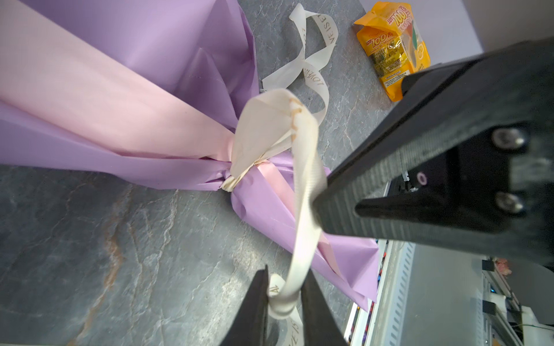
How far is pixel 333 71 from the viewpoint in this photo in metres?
0.34

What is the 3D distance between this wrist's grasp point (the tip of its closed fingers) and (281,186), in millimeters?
86

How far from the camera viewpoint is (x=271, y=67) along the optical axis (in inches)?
10.45

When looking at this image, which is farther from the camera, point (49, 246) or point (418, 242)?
point (49, 246)

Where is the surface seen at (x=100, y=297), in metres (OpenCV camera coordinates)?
(-0.130, 0.086, 0.141)

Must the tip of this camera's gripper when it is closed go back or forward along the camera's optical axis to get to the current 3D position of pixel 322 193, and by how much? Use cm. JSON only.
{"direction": "back", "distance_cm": 1.8}

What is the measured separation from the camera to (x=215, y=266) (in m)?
0.19

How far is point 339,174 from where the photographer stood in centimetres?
7.9

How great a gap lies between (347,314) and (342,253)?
0.479ft

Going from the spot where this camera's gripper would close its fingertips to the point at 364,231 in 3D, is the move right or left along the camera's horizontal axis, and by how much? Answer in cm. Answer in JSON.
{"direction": "right", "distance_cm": 3.3}

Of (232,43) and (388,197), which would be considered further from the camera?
(232,43)

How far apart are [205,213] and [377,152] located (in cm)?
16.6

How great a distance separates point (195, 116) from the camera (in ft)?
0.40

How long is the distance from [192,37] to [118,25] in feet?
0.13

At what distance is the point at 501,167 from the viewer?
0.06 metres

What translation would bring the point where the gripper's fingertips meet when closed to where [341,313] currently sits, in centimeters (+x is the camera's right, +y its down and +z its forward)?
(8.3, 13.0, 16.9)

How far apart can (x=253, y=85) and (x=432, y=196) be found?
147 millimetres

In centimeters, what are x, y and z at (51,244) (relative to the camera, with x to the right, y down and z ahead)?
(-15.6, 4.7, 13.2)

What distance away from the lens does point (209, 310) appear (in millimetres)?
177

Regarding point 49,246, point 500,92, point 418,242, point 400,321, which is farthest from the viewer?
point 400,321

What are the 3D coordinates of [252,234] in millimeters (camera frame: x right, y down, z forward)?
(-30, 65, 211)

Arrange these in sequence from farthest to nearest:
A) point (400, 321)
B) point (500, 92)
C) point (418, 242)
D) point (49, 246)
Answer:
point (400, 321) → point (49, 246) → point (418, 242) → point (500, 92)

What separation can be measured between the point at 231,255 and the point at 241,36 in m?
0.19

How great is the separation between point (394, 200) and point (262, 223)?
0.11m

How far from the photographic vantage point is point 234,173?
6.16 inches

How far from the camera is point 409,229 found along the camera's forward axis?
73mm

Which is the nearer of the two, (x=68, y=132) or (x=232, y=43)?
(x=68, y=132)
